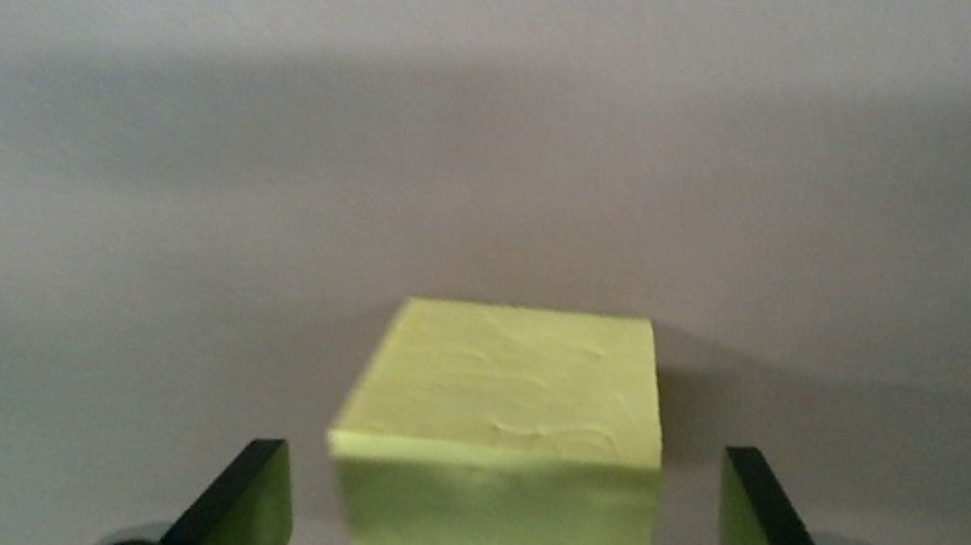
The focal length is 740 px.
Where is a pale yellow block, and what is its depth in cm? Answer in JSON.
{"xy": [494, 443], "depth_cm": 13.7}
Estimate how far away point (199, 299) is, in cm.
19.8
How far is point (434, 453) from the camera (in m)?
0.14
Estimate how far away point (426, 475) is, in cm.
13.9
